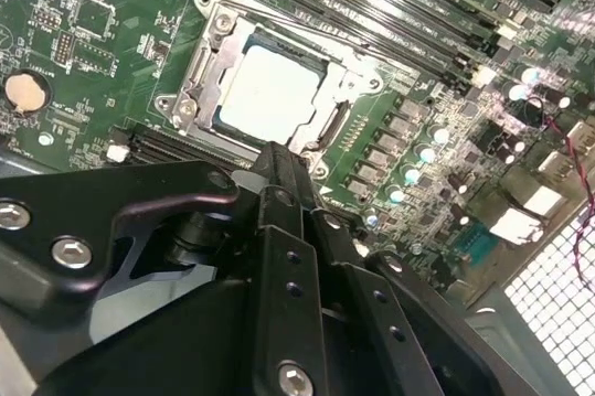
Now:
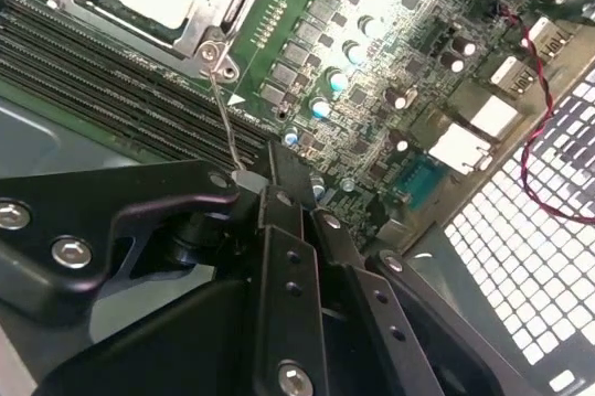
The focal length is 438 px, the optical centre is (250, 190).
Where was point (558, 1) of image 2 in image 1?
[591, 108]
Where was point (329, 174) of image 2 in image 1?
[400, 242]
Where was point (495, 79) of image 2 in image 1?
[541, 168]
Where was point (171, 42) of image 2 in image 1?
hidden
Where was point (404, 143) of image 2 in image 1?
[466, 218]
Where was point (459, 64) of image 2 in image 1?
[511, 158]
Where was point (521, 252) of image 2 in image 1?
[576, 318]
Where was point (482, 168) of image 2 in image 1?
[535, 240]
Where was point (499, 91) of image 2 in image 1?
[545, 178]
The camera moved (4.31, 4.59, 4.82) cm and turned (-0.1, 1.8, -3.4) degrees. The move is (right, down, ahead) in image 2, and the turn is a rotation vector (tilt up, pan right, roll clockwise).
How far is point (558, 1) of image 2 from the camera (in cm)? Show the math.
In image 1: (591, 108)
Lens distortion: small
Without the rotation = (591, 108) rotated by (0.1, -1.8, 3.4) degrees = (574, 129)
Parallax in y = 129 - 1 = 128 px
Pixels from centre = 129 - 190 = -61 px
Depth = (focal length × move down - pixels from centre × move ahead) / parallax = (438 × 4.59 - (-61) × 4.82) / 128 = (2010.42 - (-294.02)) / 128 = 2304.44 / 128 = 18.0 cm
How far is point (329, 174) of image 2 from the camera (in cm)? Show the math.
In image 1: (400, 242)
Lens distortion: small
Without the rotation = (400, 242) rotated by (0.1, -1.8, 3.4) degrees = (381, 249)
Parallax in y = 249 - 174 = 75 px
Pixels from centre = 249 - 190 = 59 px
Depth = (focal length × move down - pixels from centre × move ahead) / parallax = (438 × 4.59 - 59 × 4.82) / 75 = (2010.42 - 284.38) / 75 = 1726.04 / 75 = 23.0 cm
